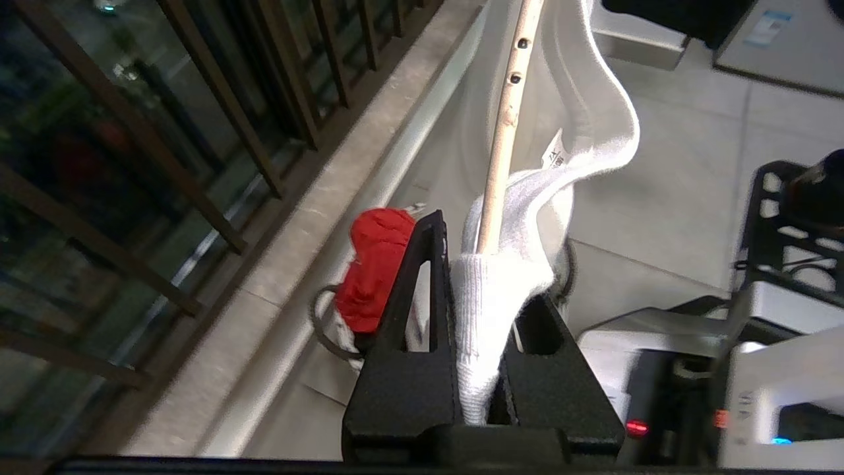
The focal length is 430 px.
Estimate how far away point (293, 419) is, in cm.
93.8
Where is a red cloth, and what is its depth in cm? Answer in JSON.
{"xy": [382, 226], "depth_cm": 72.4}
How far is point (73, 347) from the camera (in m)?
0.595
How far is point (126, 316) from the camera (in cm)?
66.1
